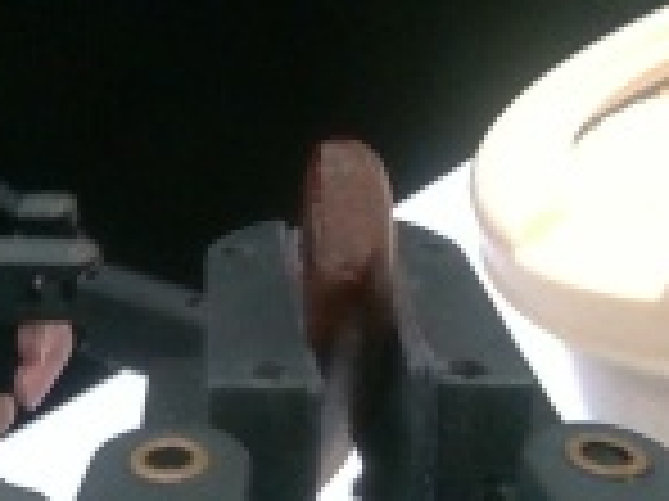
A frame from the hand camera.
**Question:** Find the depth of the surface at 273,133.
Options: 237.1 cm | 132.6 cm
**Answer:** 132.6 cm

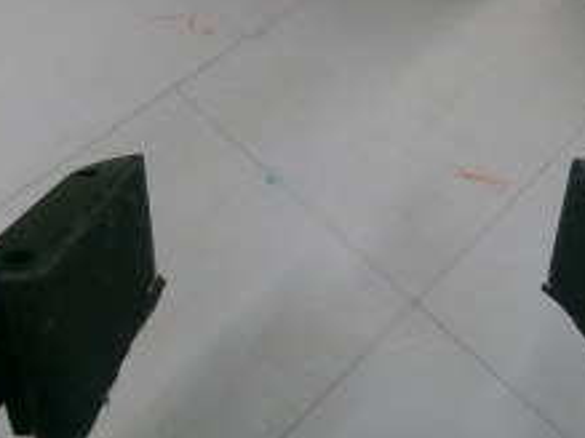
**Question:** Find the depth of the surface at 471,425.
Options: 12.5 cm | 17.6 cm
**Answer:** 12.5 cm

